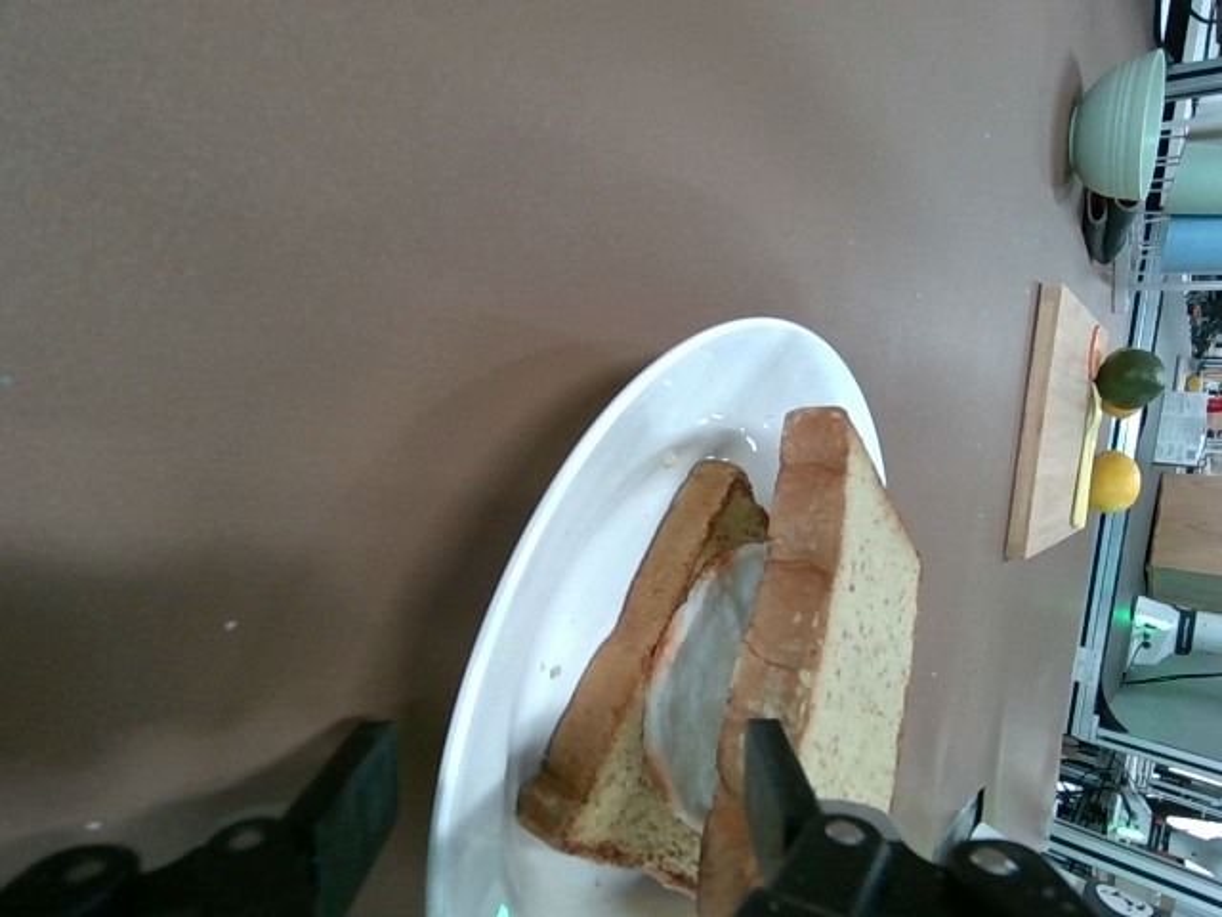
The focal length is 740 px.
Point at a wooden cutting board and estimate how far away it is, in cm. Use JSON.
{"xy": [1058, 373], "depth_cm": 64.6}
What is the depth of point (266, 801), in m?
0.140
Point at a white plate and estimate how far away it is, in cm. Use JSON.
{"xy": [715, 400], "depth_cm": 19.9}
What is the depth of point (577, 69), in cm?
17.9
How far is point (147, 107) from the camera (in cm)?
11.2
